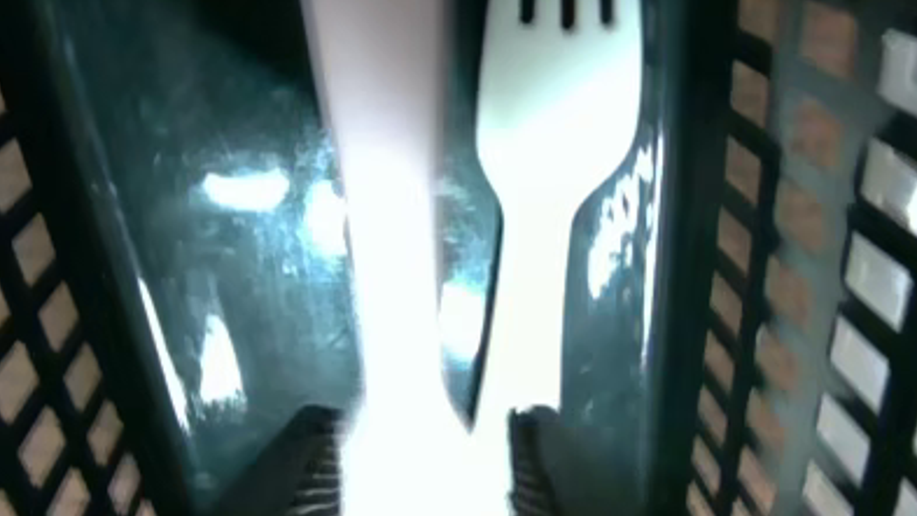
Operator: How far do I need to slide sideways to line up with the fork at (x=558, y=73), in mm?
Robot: right by 25 mm
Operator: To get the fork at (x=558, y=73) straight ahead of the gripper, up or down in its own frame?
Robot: up
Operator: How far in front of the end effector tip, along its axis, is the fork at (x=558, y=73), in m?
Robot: 0.047 m
